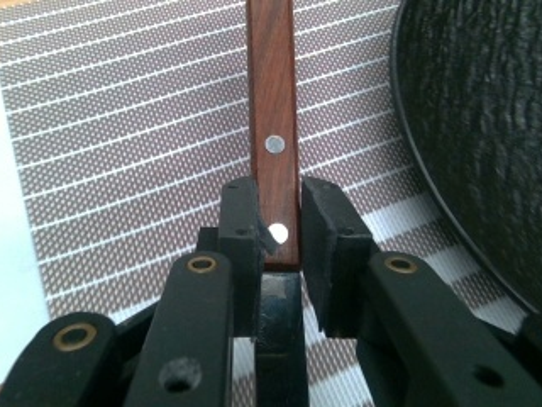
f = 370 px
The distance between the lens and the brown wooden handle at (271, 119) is 10.4 cm.
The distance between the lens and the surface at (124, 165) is 13.7 cm.
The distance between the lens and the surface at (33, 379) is 4.7 cm.
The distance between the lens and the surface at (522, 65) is 16.2 cm.
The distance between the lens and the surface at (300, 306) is 9.1 cm.
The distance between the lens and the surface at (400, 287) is 6.8 cm.
